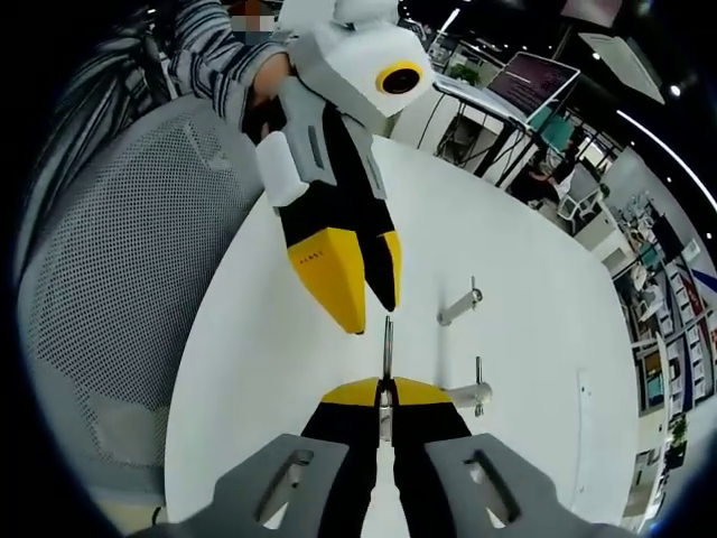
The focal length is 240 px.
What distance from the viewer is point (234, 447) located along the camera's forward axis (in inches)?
5.18

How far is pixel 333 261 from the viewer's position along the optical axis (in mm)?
100

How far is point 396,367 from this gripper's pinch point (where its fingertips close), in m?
0.096

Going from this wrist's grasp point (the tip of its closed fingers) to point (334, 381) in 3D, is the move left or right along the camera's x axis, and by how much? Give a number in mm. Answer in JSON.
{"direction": "left", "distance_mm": 38}

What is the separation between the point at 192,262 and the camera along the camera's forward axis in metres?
0.199

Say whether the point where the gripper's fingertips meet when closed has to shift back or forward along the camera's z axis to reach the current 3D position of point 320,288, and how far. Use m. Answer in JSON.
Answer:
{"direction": "back", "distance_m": 0.020}

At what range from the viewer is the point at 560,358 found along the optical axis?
291 millimetres

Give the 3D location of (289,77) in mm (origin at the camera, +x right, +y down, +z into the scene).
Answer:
(-42, -100, 84)

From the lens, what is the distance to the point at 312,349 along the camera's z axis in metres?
0.201

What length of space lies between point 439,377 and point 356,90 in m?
0.252

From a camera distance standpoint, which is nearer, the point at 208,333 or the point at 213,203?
the point at 208,333

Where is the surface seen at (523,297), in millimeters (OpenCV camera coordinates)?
(244, 38, 329)

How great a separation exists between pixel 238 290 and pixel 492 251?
368 millimetres

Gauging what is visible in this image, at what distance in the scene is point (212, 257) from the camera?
22.5 cm

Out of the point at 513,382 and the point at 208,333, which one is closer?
the point at 208,333

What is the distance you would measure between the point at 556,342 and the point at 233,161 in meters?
0.549

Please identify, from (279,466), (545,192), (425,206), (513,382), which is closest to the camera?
(279,466)

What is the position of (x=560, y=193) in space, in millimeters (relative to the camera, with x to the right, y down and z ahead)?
(1818, -782, 1670)

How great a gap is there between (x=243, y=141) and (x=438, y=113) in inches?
72.77

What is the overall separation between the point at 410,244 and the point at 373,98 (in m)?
0.209

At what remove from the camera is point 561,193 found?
1.667 metres

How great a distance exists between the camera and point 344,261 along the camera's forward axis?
101mm

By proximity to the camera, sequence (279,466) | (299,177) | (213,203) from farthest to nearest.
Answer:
(213,203), (299,177), (279,466)

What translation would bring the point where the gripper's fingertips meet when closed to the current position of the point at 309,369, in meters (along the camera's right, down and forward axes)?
(-0.059, 0.021, 0.065)

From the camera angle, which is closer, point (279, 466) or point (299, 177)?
point (279, 466)

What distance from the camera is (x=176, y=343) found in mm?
173

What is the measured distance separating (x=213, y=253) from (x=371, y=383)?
230 mm
